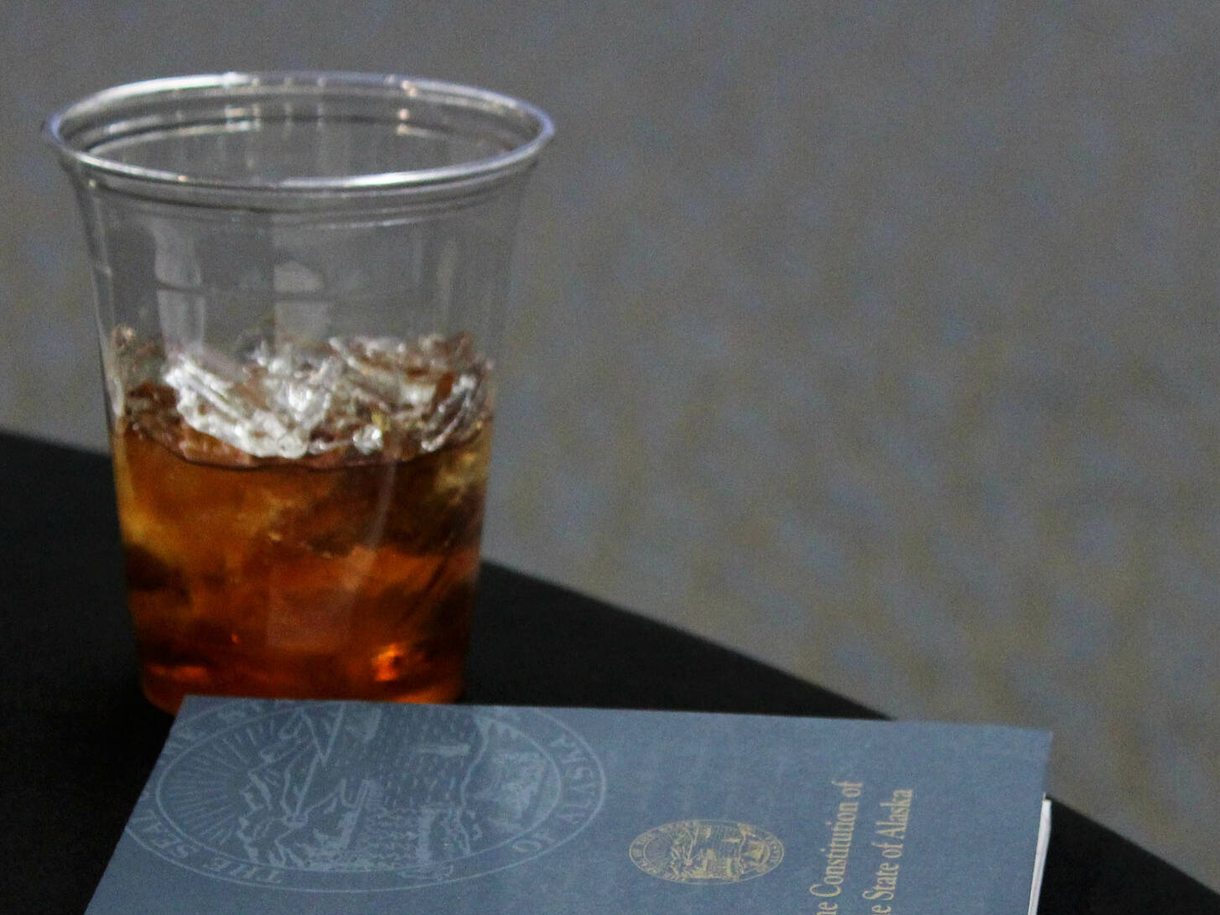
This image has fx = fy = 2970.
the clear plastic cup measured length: 5 inches
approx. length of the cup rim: 4 inches
